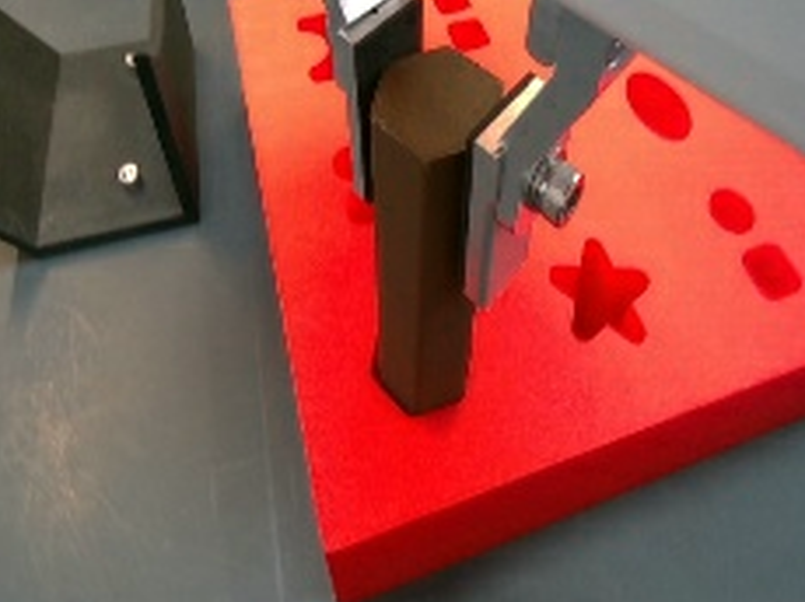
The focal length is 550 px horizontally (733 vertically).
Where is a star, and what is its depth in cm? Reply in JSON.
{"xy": [603, 292], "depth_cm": 21.1}
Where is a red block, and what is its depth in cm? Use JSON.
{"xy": [705, 292], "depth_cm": 19.7}
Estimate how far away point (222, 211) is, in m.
0.275
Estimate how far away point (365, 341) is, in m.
0.188
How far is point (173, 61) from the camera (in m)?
0.257
